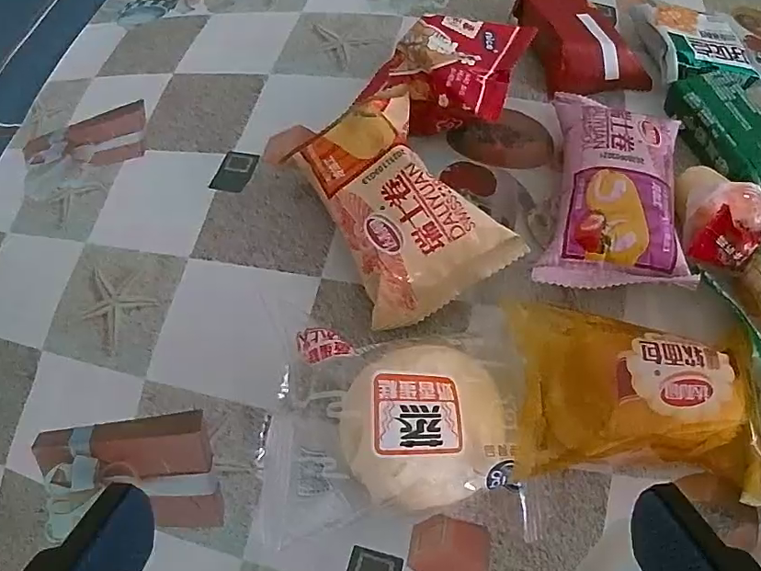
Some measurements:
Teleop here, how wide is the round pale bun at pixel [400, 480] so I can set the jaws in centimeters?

5.6 centimetres

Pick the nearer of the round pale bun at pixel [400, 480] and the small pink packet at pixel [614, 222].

the round pale bun

